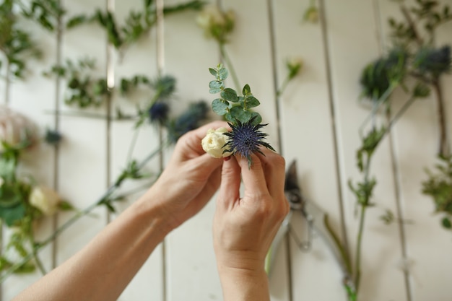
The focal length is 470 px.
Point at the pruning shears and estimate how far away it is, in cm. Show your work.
Pixel: (313, 227)
Edges: (286, 173), (351, 289)
Size in the image = √((351 − 286)² + (289 − 173)²) = 133 px
True size ≈ 18.0 cm
Distance from the camera = focal length × true size / size in the image = 470 × 18.0 / 133 = 63.6 cm
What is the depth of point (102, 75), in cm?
66.3
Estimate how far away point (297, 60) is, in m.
0.676
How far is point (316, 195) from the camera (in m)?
0.662
